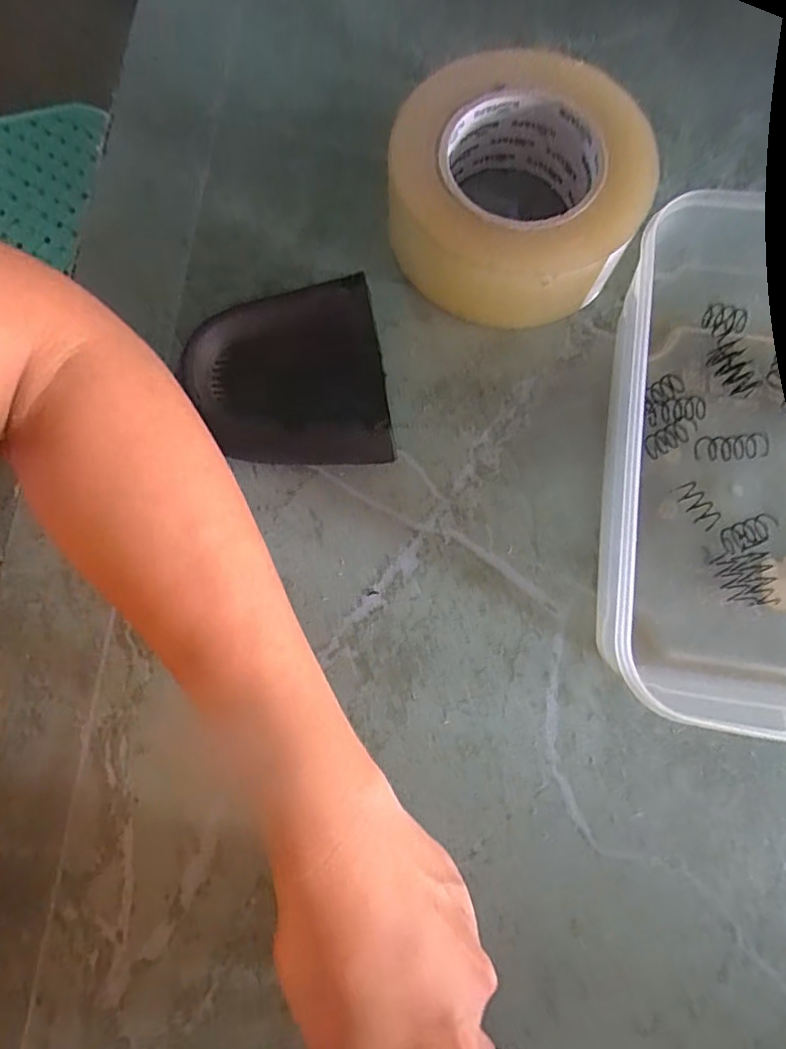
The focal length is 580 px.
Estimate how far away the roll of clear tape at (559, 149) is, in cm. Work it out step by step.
Edge pixels: (522, 48), (522, 328)
Physical size ≈ 15.4 cm
Apparent size = 328 − 48 = 280 px
Distance = focal length × physical size / apparent size = 580 × 15.4 / 280 = 31.9 cm
